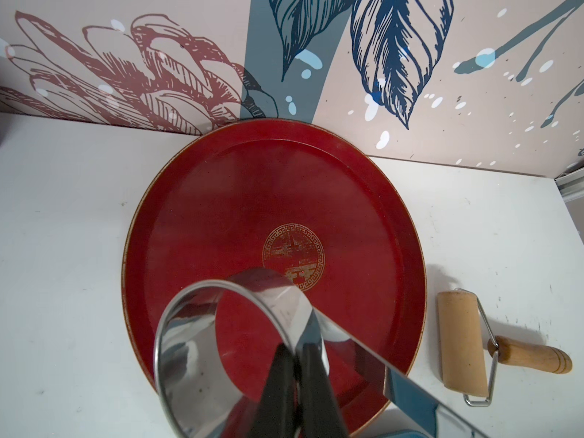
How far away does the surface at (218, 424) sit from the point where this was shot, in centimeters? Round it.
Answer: 11 centimeters from the camera.
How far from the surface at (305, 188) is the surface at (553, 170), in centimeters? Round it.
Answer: Estimated: 54 centimeters.
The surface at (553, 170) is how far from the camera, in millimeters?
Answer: The camera is 469 millimeters from the surface at (553, 170).
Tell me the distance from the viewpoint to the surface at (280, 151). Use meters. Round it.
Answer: I'd estimate 0.31 meters.
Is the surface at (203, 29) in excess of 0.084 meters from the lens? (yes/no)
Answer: Yes.
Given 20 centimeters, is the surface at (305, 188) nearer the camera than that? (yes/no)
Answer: No.
